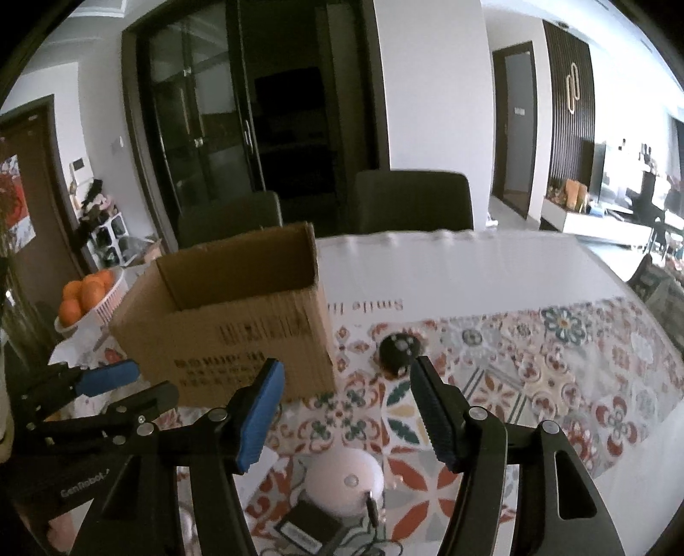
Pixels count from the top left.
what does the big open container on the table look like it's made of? It looks like brown cardboard.
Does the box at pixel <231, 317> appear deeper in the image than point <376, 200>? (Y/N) N.
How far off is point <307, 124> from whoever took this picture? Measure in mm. That's 1290 mm.
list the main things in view open box, oranges, chairs, table, patterned tablecloth, round white object, gripper fingers
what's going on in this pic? Black gripper fingers reach over a dining table with a patterned cover, an open box and a few small items on it, with a home interior behind.
